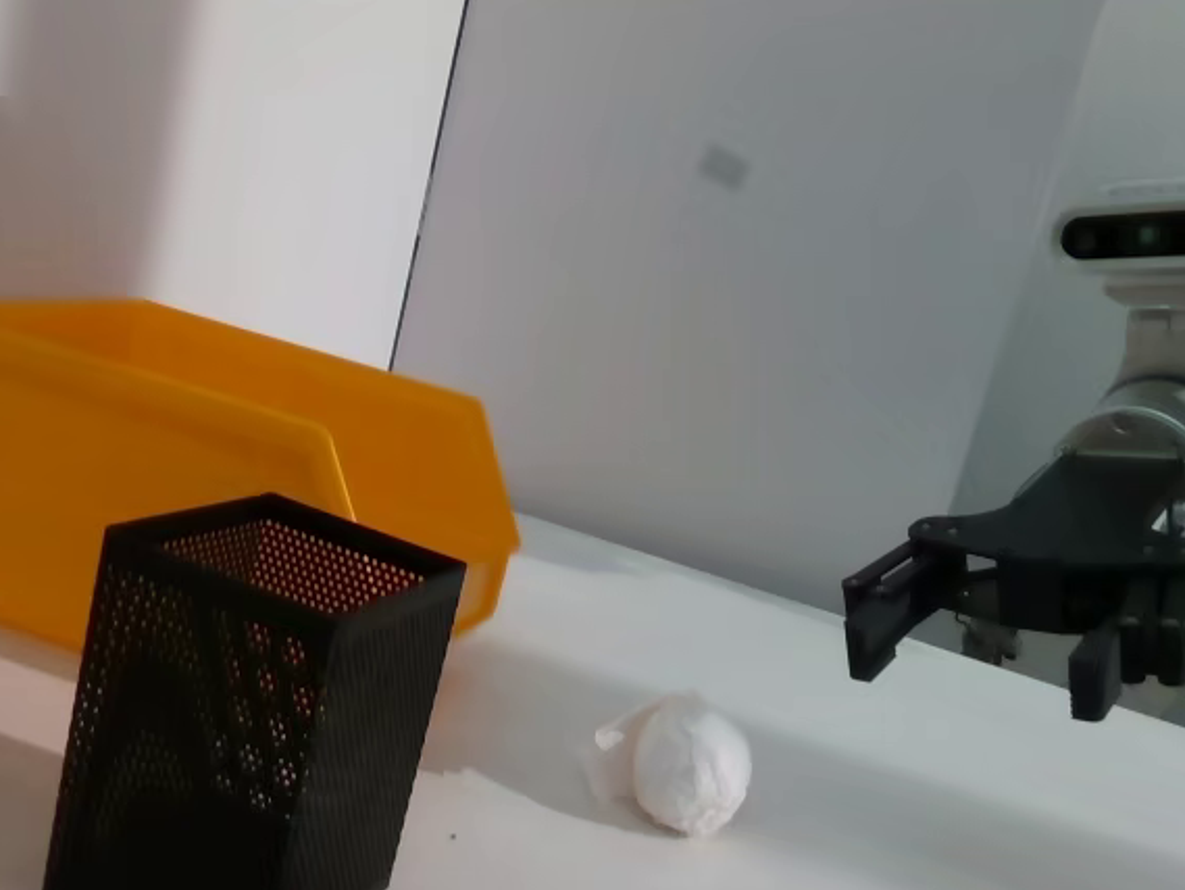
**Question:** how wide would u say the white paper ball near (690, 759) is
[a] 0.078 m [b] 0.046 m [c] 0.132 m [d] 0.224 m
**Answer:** [b] 0.046 m

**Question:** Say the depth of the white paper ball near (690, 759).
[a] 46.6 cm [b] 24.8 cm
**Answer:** [a] 46.6 cm

